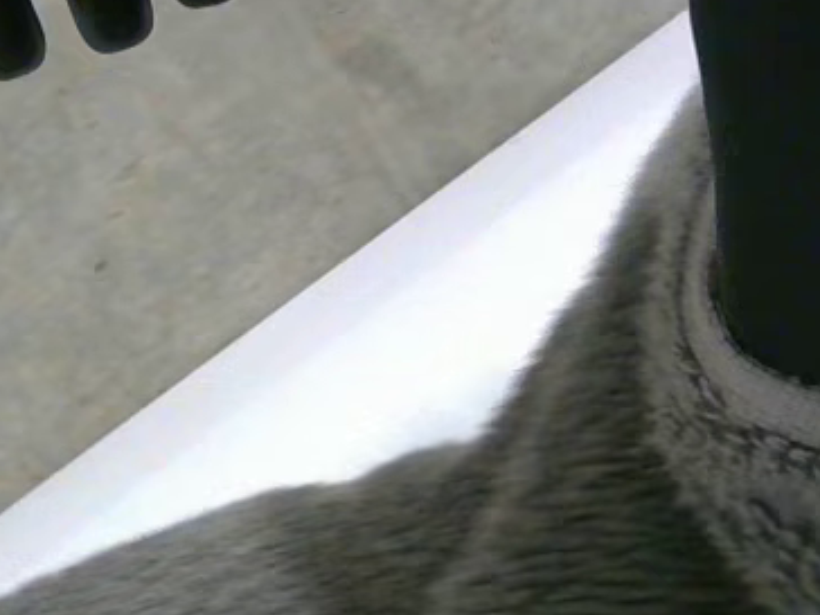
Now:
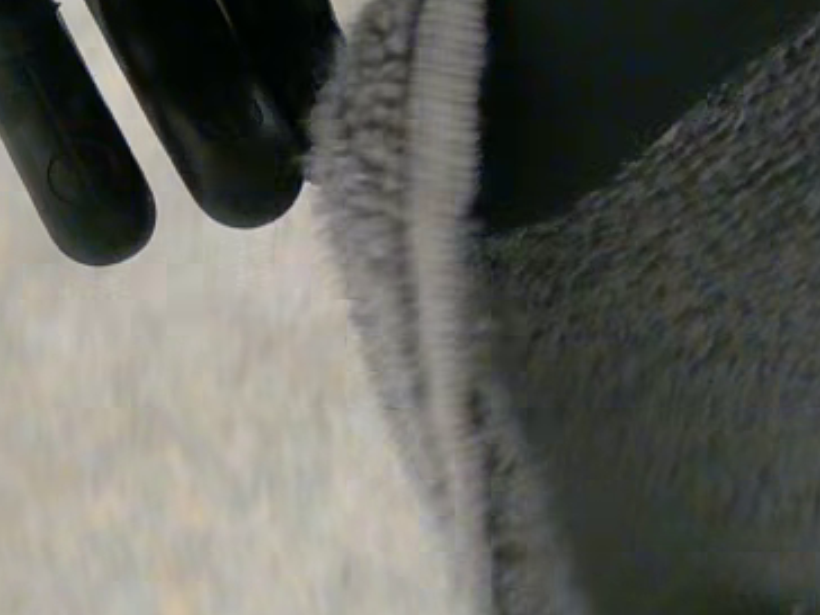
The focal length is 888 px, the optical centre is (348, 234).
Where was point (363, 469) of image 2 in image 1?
[112, 161]
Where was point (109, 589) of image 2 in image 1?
out of view
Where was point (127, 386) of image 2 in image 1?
out of view
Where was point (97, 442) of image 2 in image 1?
out of view
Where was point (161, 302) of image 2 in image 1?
out of view
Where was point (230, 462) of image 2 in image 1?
out of view
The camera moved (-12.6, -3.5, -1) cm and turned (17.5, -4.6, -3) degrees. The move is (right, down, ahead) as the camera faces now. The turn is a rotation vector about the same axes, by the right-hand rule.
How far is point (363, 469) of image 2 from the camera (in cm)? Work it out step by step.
Same point in image 1: (112, 161)
Lens distortion: small
With the camera's turn undone = (112, 161) rotated by (-17.5, 4.6, 3) degrees = (180, 424)
Disparity in x = 180 − 363 = -183 px
Pixels from centre = 180 − 348 = -168 px
Depth = (focal length × move right − pixels from centre × move ahead) ÷ disparity = (888 × (-12.6) − (-168) × (-1)) ÷ (-183) = (-11188.8 − 168) ÷ (-183) = -11356.8 ÷ (-183) = 62.1 cm
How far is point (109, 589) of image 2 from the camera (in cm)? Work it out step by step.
Same point in image 1: out of view, so can't triangulate
Estimated depth ≈ 58.6 cm
